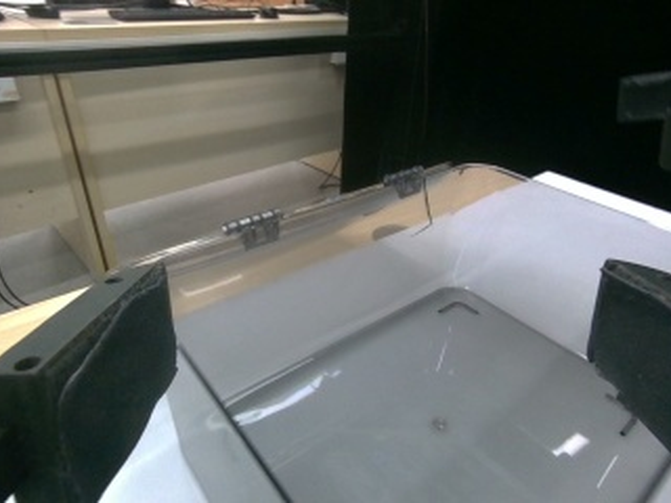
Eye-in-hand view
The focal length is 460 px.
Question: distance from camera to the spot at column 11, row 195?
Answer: 1159 millimetres.

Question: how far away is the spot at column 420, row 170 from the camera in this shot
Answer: 275 millimetres.

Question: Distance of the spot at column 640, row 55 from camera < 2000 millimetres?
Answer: Yes.

